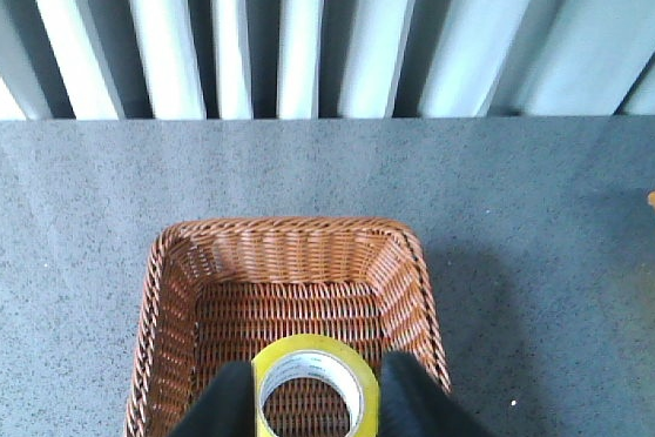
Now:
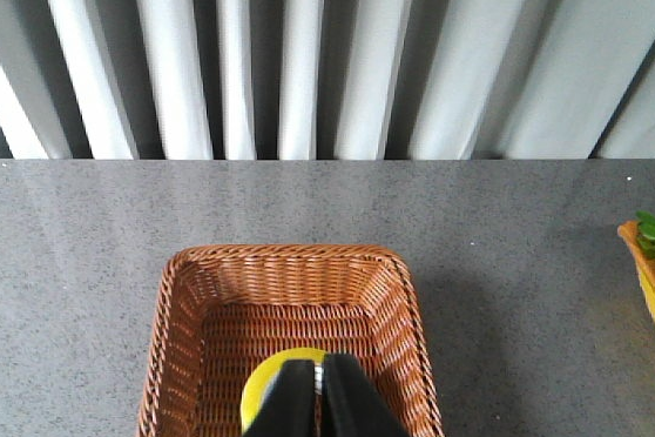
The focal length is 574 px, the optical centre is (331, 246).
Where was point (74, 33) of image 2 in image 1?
out of view
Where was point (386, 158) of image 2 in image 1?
[395, 115]
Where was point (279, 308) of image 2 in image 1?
[280, 286]
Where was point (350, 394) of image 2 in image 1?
on the gripper
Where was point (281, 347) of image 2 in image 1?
[281, 329]
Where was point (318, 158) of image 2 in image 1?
[321, 115]
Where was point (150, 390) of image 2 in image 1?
[138, 384]
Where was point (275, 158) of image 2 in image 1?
[274, 116]
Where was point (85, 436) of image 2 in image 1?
[70, 429]
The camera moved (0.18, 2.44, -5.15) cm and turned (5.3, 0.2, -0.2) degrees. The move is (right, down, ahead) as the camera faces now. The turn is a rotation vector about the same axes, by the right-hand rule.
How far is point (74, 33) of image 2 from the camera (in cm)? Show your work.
Same point in image 1: out of view, so can't triangulate
Depth ≈ 61.0 cm
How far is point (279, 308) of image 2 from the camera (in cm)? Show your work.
Same point in image 1: (280, 286)
Lens distortion: small
Without the rotation = (280, 286) rotated by (-5.3, -0.2, 0.2) degrees = (277, 340)
Parallax in y = 340 - 308 = 32 px
Pixels from centre = 340 - 246 = 94 px
Depth = (focal length × move down - pixels from centre × move ahead) / parallax = (574 × 2.44 - 94 × (-5.15)) / 32 = (1400.56 - (-484.1)) / 32 = 1884.66 / 32 = 58.9 cm
